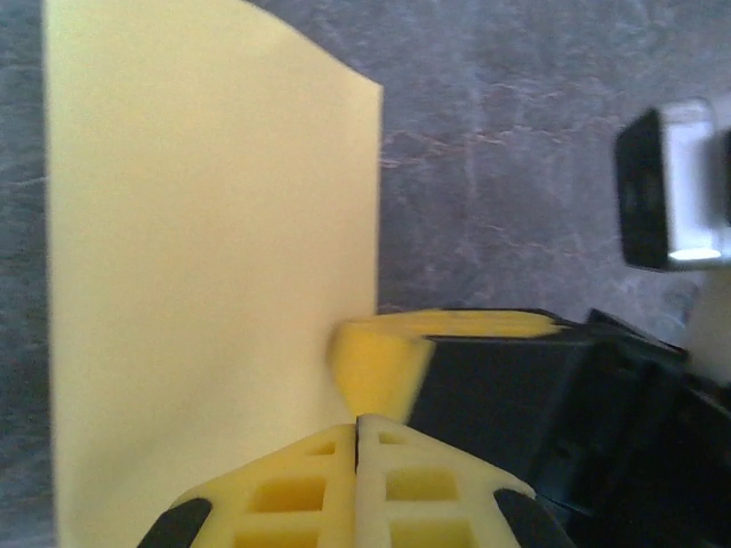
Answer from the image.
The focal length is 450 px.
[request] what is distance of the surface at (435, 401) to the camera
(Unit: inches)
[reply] about 4.5 inches
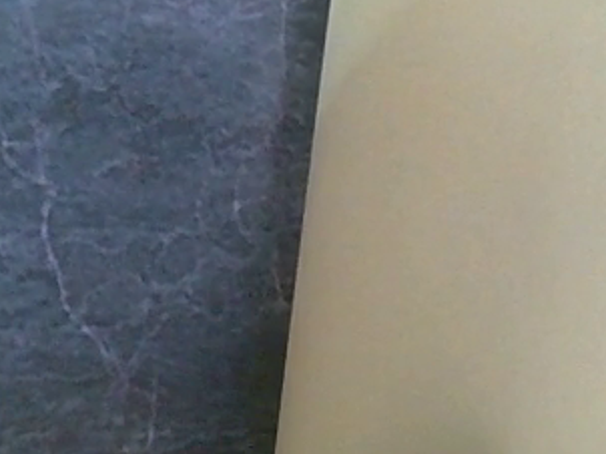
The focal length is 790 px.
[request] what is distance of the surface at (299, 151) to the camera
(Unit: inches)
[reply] about 3.4 inches
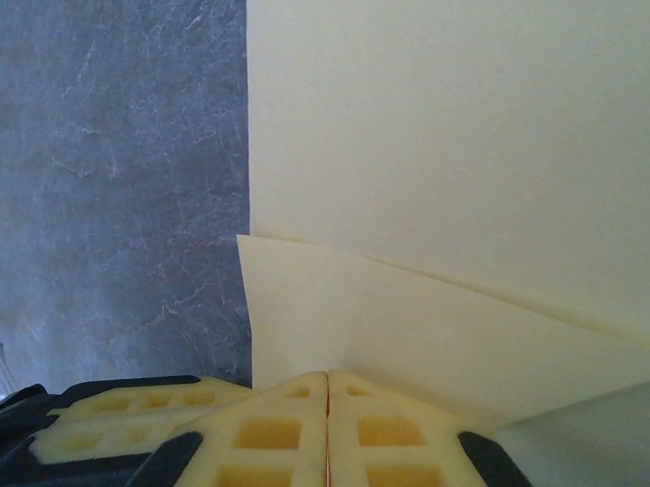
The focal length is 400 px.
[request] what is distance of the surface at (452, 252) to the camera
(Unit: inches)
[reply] about 2.9 inches
